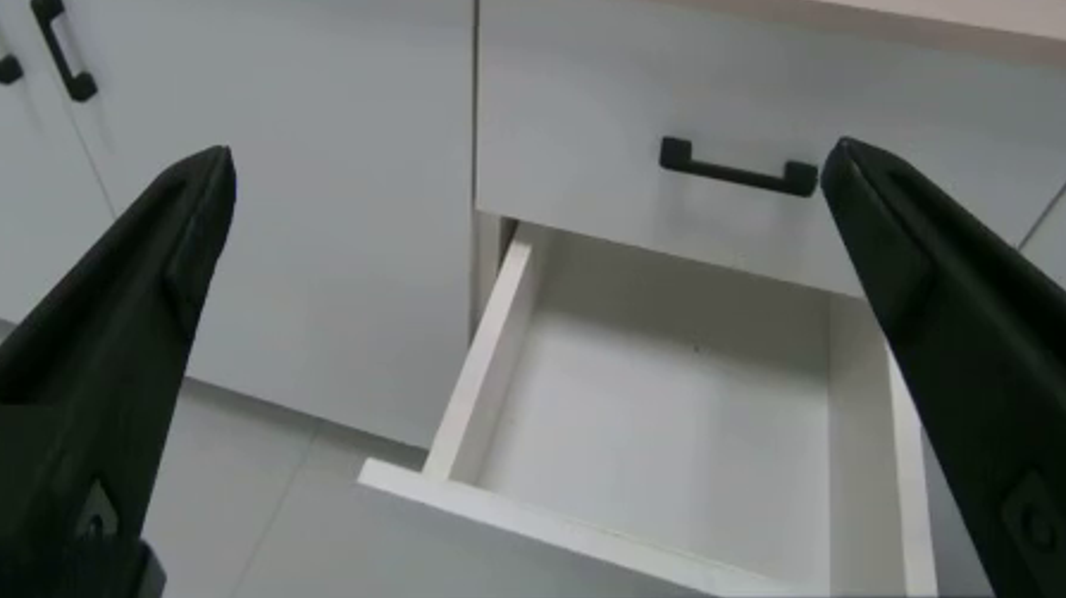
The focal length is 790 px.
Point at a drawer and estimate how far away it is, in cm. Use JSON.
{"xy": [680, 437], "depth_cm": 69.4}
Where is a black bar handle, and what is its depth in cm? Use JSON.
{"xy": [8, 72], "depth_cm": 67.7}
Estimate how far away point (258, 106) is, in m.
0.626
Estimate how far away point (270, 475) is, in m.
1.000
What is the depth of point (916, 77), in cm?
45.4
